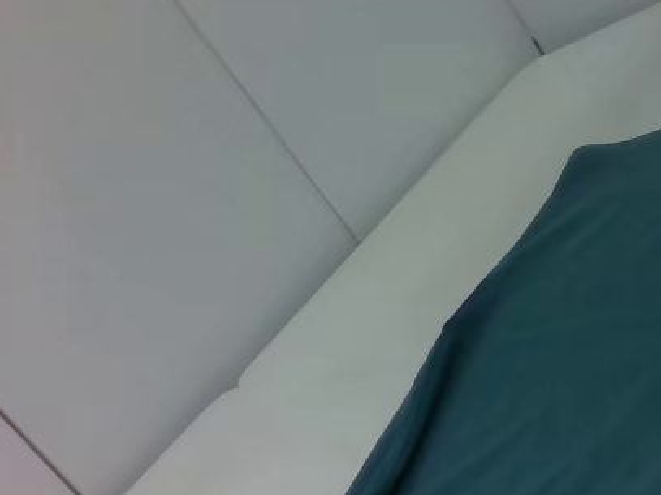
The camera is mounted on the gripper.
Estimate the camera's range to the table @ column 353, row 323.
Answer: 856 mm
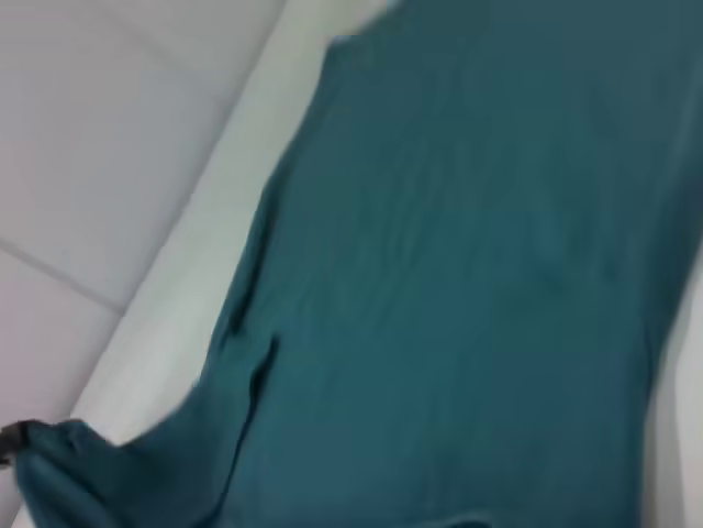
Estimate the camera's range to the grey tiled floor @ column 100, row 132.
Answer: 1011 mm
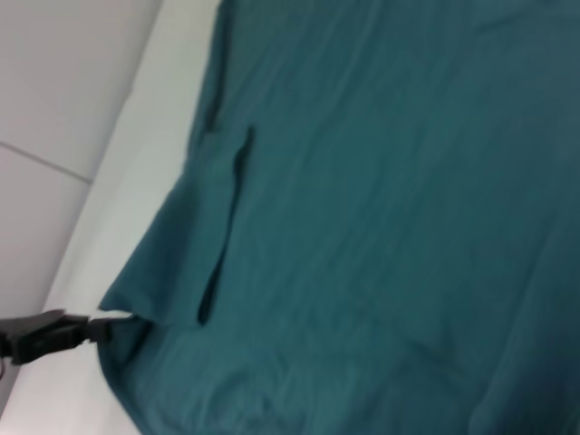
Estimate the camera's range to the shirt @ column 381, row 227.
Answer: 314 mm
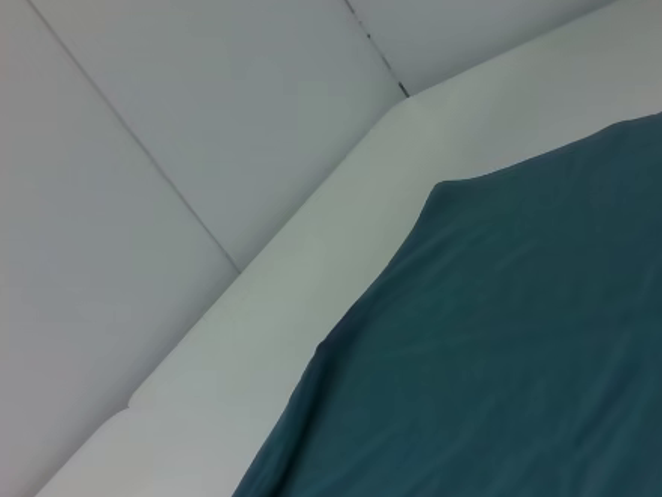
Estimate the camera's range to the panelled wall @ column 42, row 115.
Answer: 943 mm
